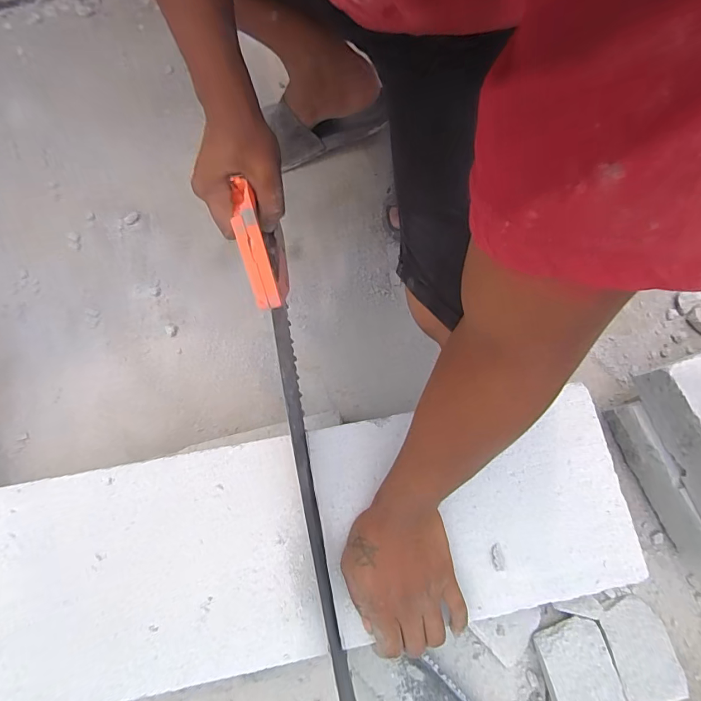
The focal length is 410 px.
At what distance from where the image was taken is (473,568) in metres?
0.371

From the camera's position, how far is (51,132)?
0.712m

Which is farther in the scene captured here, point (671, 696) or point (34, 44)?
point (34, 44)

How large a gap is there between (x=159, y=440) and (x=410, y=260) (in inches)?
16.67

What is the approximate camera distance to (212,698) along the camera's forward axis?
1.593ft

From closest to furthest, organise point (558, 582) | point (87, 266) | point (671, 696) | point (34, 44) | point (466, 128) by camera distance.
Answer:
point (466, 128)
point (558, 582)
point (671, 696)
point (87, 266)
point (34, 44)

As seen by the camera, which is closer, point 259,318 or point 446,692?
point 446,692

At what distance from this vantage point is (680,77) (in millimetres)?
86

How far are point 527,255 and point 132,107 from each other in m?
0.803

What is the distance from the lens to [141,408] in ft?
1.907

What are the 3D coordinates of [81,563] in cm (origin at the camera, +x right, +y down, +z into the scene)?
(-24.0, 19.2, 38.1)

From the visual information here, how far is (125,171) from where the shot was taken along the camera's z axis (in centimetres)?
68.4

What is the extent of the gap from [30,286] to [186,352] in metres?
0.267

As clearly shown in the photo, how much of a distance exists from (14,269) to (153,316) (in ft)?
0.754

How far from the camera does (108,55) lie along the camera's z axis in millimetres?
749

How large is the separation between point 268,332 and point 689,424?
1.697ft

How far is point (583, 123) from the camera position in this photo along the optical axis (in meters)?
0.104

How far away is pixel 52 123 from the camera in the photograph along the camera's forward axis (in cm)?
71.7

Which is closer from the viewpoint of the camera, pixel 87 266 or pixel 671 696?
pixel 671 696

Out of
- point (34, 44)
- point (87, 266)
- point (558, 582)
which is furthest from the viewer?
point (34, 44)

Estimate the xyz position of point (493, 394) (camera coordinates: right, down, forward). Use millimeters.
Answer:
(76, 24, 212)

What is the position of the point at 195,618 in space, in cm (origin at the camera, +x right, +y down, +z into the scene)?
(-13.6, 23.7, 36.6)

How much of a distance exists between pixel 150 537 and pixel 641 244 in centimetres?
43.1
